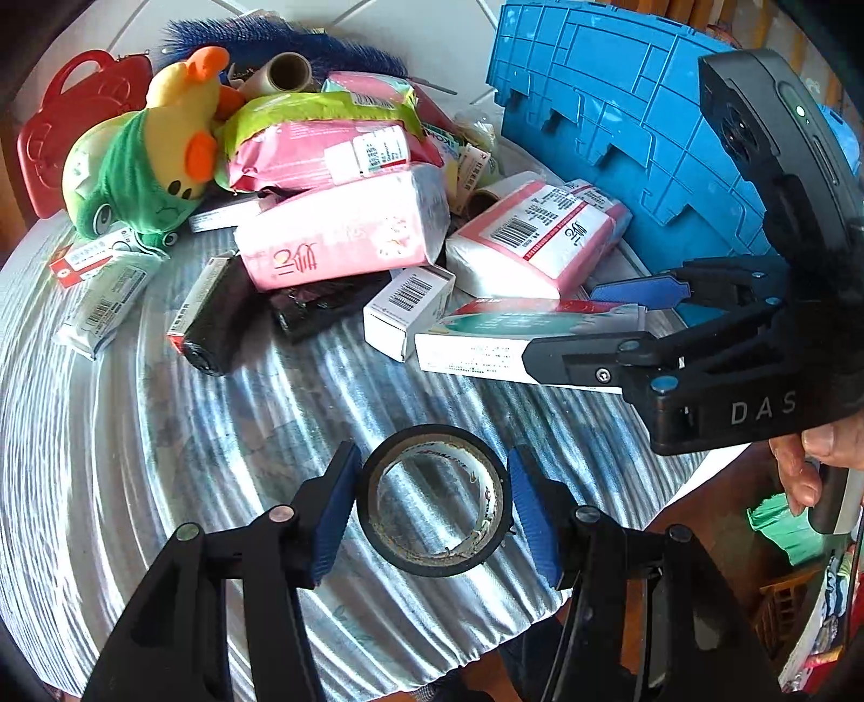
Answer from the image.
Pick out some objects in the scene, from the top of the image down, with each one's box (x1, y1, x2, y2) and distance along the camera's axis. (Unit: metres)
clear plastic packet: [454, 108, 504, 187], 0.312 m
pink tissue pack: [227, 120, 444, 192], 0.177 m
pink tissue pack: [235, 164, 450, 291], 0.149 m
cardboard tube: [465, 171, 544, 220], 0.285 m
pink tissue pack: [447, 180, 631, 299], 0.201 m
small white box: [187, 193, 284, 233], 0.202 m
small white box: [363, 265, 455, 362], 0.196 m
black plastic bag roll: [269, 272, 392, 345], 0.181 m

